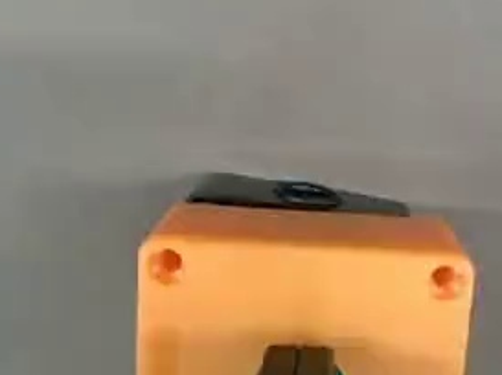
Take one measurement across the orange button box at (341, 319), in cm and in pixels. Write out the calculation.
Real size: about 7.6 cm
Edges: (138, 316), (471, 321)
Size in the image = sqrt((471 - 138)^2 + (321 - 316)^2) = 333 px
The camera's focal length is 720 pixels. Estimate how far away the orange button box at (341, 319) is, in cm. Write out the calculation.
Distance = focal length * real size / size in the image = 720 * 7.6 / 333 = 16.4 cm
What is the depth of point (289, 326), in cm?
16.2
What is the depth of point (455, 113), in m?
0.24
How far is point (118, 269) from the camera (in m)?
0.24
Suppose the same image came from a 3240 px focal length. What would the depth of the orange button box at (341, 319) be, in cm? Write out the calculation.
Distance = focal length * real size / size in the image = 3240 * 7.6 / 333 = 73.9 cm
